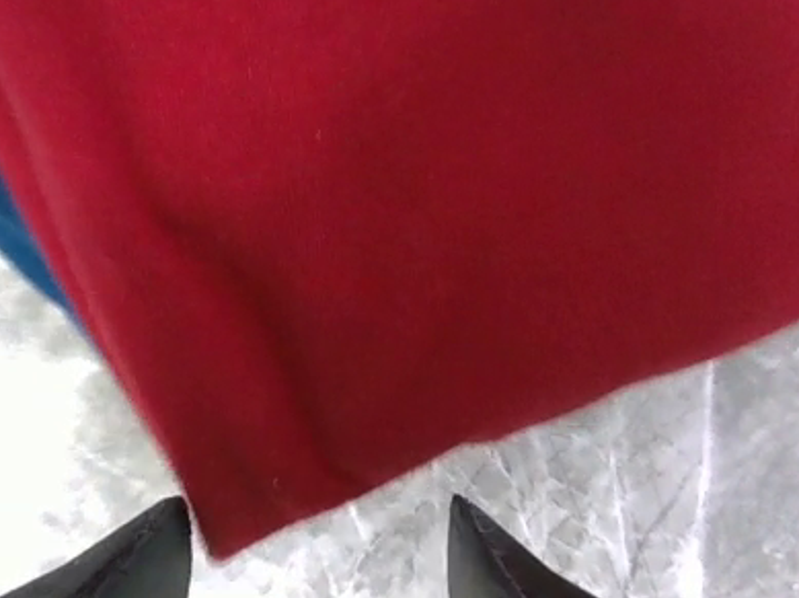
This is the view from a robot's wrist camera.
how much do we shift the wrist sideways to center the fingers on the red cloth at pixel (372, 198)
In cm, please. 1.0 centimeters right.
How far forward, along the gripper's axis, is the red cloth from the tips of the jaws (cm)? 6.1 centimeters.
